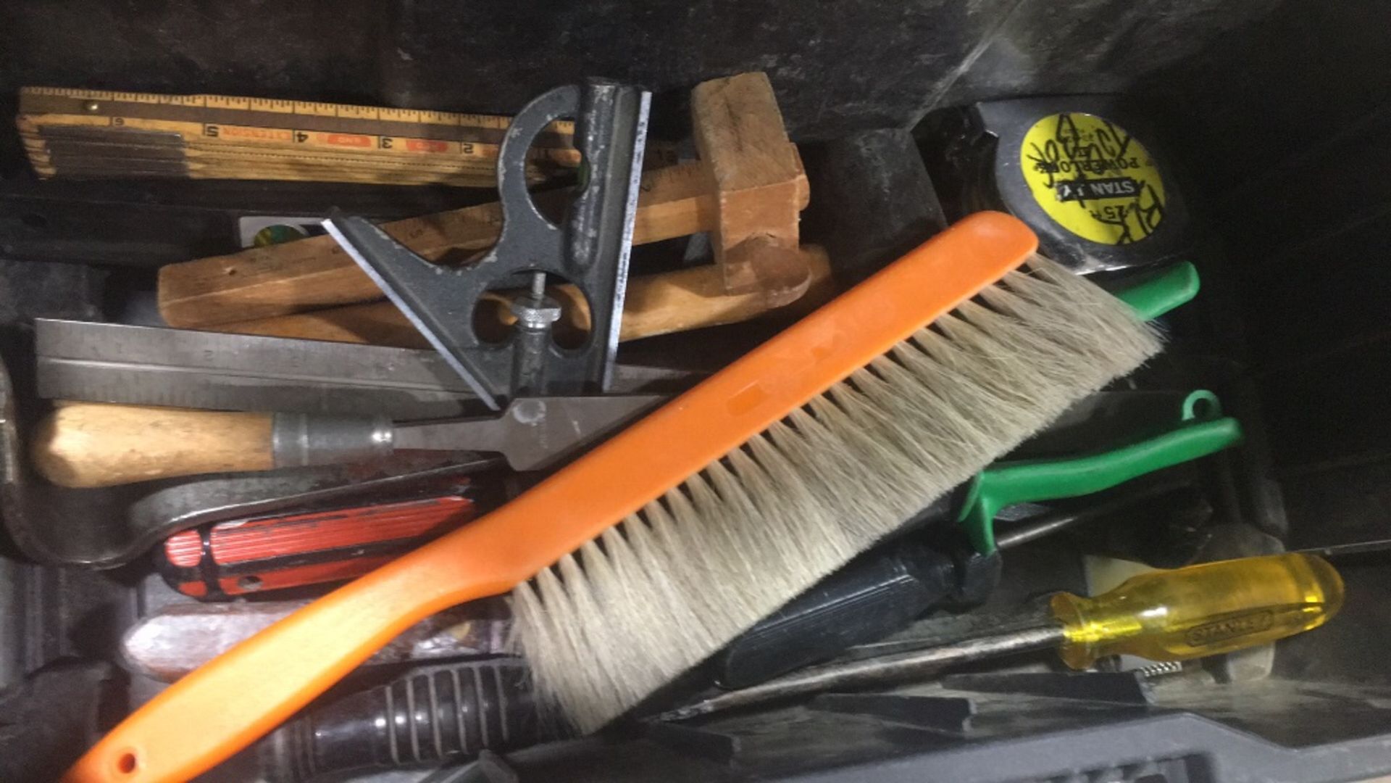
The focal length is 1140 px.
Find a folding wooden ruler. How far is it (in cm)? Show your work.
Location: (267, 141)
Edges: (21, 128), (576, 154)
Size in pixels = sqrt((576 - 21)^2 + (154 - 128)^2) = 556 px
Real size: about 18.0 cm
Distance = focal length * real size / size in pixels = 1140 * 18.0 / 556 = 36.9 cm
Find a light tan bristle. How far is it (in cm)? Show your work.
Location: (819, 486)
Edges: (536, 676), (1109, 297)
Size in pixels = sqrt((1109 - 536)^2 + (676 - 297)^2) = 687 px
Real size: about 22.4 cm
Distance = focal length * real size / size in pixels = 1140 * 22.4 / 687 = 37.2 cm
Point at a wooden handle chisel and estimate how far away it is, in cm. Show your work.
Location: (302, 439)
Edges: (30, 450), (658, 400)
Size in pixels = sqrt((658 - 30)^2 + (450 - 400)^2) = 630 px
Real size: about 19.3 cm
Distance = focal length * real size / size in pixels = 1140 * 19.3 / 630 = 34.9 cm
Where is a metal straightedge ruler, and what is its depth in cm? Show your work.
Location: (263, 375)
Edges: (40, 358), (686, 380)
Size in pixels = sqrt((686 - 40)^2 + (380 - 358)^2) = 646 px
Real size: about 20.2 cm
Distance = focal length * real size / size in pixels = 1140 * 20.2 / 646 = 35.6 cm
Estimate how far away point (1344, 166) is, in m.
0.43
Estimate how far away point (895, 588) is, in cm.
40.5
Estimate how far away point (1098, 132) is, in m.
0.47
